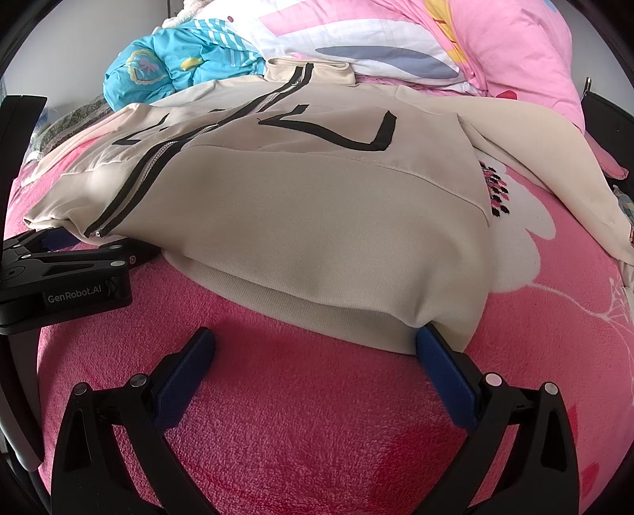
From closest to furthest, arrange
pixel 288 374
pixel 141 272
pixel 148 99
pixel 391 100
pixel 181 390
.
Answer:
pixel 181 390, pixel 288 374, pixel 141 272, pixel 391 100, pixel 148 99

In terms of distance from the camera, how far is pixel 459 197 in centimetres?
11.8

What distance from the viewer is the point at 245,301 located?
0.337 feet

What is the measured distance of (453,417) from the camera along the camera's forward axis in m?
0.06

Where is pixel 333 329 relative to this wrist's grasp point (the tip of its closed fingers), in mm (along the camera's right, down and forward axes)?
(6, -8, -31)

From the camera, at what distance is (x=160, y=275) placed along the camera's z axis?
11.7 centimetres

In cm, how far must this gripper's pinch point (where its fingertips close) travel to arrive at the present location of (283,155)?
10.1

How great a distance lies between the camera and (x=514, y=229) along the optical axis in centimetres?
13.2

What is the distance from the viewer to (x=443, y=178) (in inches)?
5.06

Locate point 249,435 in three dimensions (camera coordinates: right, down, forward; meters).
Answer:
(-0.025, 0.066, 0.072)

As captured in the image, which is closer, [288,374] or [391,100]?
[288,374]

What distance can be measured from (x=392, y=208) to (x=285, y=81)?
1.469 ft

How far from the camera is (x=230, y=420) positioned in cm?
7.5

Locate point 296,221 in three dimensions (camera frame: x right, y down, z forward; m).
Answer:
(-0.009, -0.018, 0.108)

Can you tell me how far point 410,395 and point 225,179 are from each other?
142mm

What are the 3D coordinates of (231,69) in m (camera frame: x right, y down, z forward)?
(-0.188, -0.428, 0.386)

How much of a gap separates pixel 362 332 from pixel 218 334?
6.4cm

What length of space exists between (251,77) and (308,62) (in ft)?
0.41

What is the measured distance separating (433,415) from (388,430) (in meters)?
0.02

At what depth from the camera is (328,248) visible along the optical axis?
102mm

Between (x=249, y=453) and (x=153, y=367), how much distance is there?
5.9cm

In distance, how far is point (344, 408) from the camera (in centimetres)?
8.1

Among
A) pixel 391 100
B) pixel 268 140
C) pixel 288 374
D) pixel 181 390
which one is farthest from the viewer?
pixel 391 100

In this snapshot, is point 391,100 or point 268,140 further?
point 391,100

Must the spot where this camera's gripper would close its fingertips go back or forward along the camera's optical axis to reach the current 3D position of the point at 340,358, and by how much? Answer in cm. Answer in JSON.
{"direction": "back", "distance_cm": 3.4}

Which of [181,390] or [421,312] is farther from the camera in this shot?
[421,312]

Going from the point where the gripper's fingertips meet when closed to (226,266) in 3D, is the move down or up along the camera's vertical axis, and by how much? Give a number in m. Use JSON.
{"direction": "up", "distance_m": 0.035}
